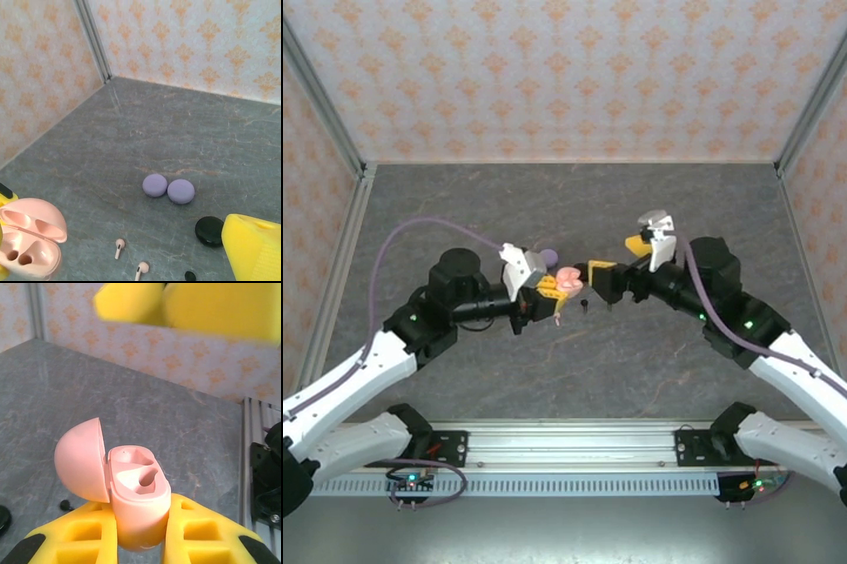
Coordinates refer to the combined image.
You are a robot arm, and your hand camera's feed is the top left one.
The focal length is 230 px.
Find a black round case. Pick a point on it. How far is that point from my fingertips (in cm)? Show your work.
Where the fingertips would meet: at (112, 224), depth ≈ 9.3 cm
Black round case: at (208, 231), depth ≈ 35.5 cm
Forward = object depth − fingertip depth = 35.5 − 9.3 = 26.2 cm
Right of the fingertips ≈ 15.2 cm
Down from the fingertips ≈ 11.0 cm
Distance = √(forward² + right² + down²) = √(26.2² + 15.2² + 11.0²) = 32.2 cm
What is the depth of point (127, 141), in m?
0.595
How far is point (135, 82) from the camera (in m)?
0.805
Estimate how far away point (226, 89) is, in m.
0.623
